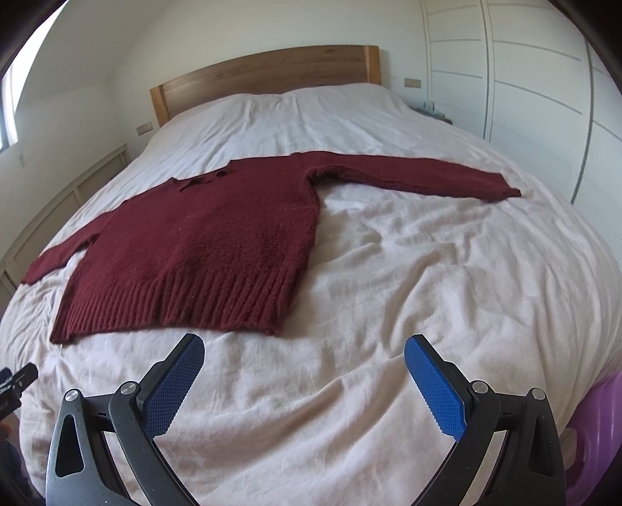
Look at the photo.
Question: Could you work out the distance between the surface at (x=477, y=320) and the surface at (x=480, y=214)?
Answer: 21.3 cm

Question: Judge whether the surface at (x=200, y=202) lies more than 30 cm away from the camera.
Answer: yep

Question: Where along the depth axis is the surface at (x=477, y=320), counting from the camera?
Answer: 18.8 cm

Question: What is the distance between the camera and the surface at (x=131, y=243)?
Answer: 35.2 cm

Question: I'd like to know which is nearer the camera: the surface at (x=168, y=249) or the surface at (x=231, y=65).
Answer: the surface at (x=168, y=249)

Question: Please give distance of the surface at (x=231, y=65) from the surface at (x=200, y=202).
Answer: 167.3 cm

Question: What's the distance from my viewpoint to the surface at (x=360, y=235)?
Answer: 30.2 cm

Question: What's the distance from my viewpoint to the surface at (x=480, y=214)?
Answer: 30.7 cm

